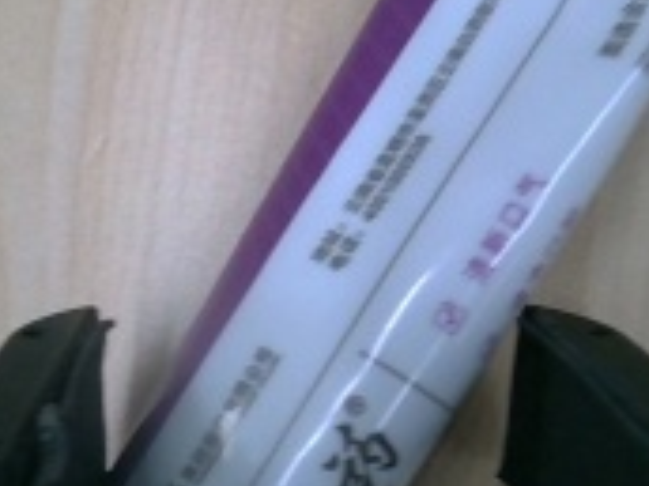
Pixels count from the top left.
Out of pixel column 545, row 197 and pixel column 624, row 420, closest to the camera is pixel column 624, row 420.
Measured from the camera, the tube at column 371, row 333 is 3.5 inches away.
In terms of distance to the camera, between pixel column 541, row 39 and pixel column 341, row 382 the larger belongs to pixel column 541, row 39.
